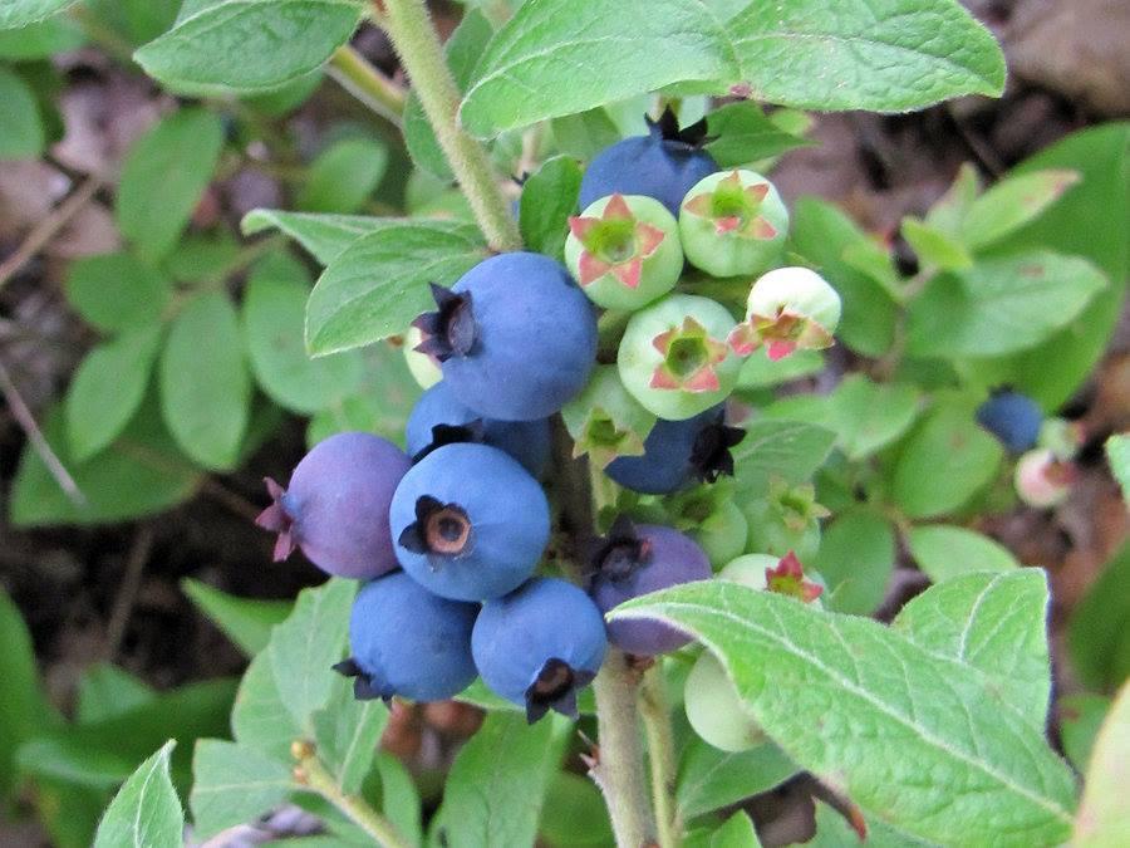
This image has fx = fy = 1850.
<question>Let me know the depth of the berry cluster at branch tip @ <615, 408>. A rough figure will do.</question>
<answer>I'd estimate 11 centimeters.</answer>
<question>Distance, point <610, 557> to the unripe green berry @ <624, 251>? A rough figure will do.</question>
<answer>Somewhere around 2 centimeters.</answer>
<question>How far into the scene is the star-shaped calyx on berry @ <735, 209>, counting from the camera? A rough figure will do.</question>
<answer>Depth: 11 centimeters.</answer>
<question>Determine the distance from point <651, 712> to the ripe blue blueberry @ <512, 337>. A rough figure will do.</question>
<answer>I get 4 centimeters.</answer>
<question>Give the depth of the ripe blue blueberry @ <512, 337> relative to the camera. A rough figure will do.</question>
<answer>The depth is 11 centimeters.</answer>
<question>camera to the unripe green berry @ <624, 251> distance pls
A rough figure will do.</question>
<answer>Somewhere near 11 centimeters.</answer>
